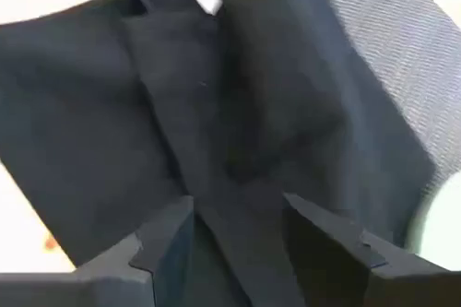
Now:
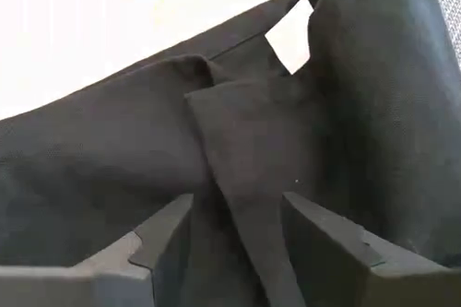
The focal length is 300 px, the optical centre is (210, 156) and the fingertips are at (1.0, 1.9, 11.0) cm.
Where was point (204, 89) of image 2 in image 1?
[136, 17]
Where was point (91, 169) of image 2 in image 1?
[56, 68]
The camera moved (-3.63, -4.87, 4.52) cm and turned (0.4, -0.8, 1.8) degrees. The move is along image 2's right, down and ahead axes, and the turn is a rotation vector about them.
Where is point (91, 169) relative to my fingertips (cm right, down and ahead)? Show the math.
Match in image 1: (56, 68)
Lens distortion: small
With the camera's turn undone = (56, 68) rotated by (-0.4, 0.8, -1.8) degrees = (59, 76)
Disparity in y = 76 − 169 = -93 px
Pixels from centre = 76 − 156 = -80 px
Depth = (focal length × move down − pixels from centre × move ahead) ÷ disparity = (300 × (-4.87) − (-80) × 4.52) ÷ (-93) = (-1461 − (-361.6)) ÷ (-93) = -1099.4 ÷ (-93) = 11.8 cm
Right of the camera = (x − centre x) × depth ÷ focal length = (91 − 210) × 11.8 ÷ 300 = -4.7 cm
Down from the camera = (y − centre y) × depth ÷ focal length = (169 − 156) × 11.8 ÷ 300 = 0.5 cm
From the fingertips = (right, down, depth) − fingertips = (-4.7, 0.5, 11.8) − (1.0, 1.9, 11.0) = (-5.7, -1.4, 0.8) cm
Between the fingers? no
